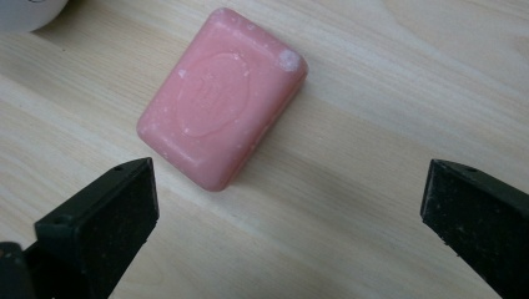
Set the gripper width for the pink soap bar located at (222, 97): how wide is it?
Probably around 5.2 centimeters.
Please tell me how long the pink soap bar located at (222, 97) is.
Around 7.5 centimeters long.
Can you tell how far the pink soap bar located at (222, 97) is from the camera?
The camera is 12.2 centimeters from the pink soap bar located at (222, 97).
